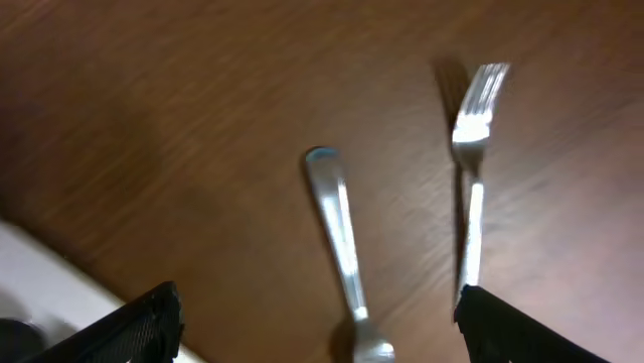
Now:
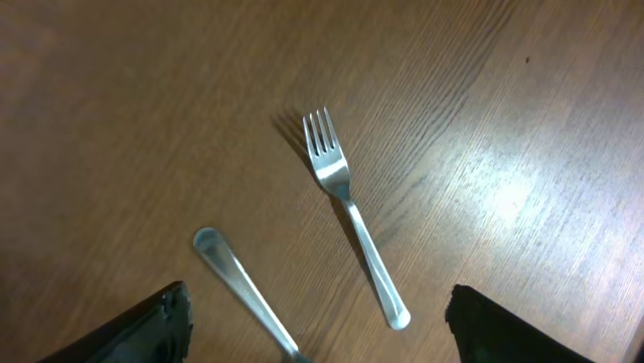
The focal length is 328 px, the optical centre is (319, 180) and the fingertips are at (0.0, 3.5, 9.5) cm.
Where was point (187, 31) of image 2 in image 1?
out of view
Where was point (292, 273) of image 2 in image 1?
[388, 234]
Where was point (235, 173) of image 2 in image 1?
[374, 102]
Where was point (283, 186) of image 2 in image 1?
[417, 133]
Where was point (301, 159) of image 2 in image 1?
[444, 111]
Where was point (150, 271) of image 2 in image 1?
[244, 174]
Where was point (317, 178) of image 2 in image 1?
[451, 140]
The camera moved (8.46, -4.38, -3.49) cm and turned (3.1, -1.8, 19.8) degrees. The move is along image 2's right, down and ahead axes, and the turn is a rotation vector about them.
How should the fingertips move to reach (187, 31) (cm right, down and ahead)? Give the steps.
Same point in image 1: out of view, so can't triangulate
Estimated depth ≈ 22.7 cm
Right of the camera = (x - centre x) · depth / focal length = (187 - 319) · 22.7 / 328 = -9.1 cm
Down from the camera = (y - centre y) · depth / focal length = (31 - 180) · 22.7 / 328 = -10.3 cm
Offset = (right, down, depth) - fingertips = (-9.1, -10.3, 22.7) - (0.0, 3.5, 9.5) = (-9.1, -13.8, 13.2) cm
Between the fingers? no
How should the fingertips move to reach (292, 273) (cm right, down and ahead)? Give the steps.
Same point in image 1: (388, 234)
Lens distortion: small
Without the rotation = (388, 234) rotated by (-3.1, 1.8, -19.8) degrees = (417, 224)
Parallax in x = 417 - 292 = 125 px
Pixels from centre = 417 - 319 = 98 px
Depth = (focal length · move right - pixels from centre · move ahead) / parallax = (328 · 8.46 - 98 · (-3.49)) / 125 = (2774.88 - (-342.02)) / 125 = 3116.9 / 125 = 24.9 cm
Right of the camera = (x - centre x) · depth / focal length = (292 - 319) · 24.9 / 328 = -2.0 cm
Down from the camera = (y - centre y) · depth / focal length = (273 - 180) · 24.9 / 328 = 7.1 cm
Offset = (right, down, depth) - fingertips = (-2.0, 7.1, 24.9) - (0.0, 3.5, 9.5) = (-2.0, 3.6, 15.4) cm
Between the fingers? no
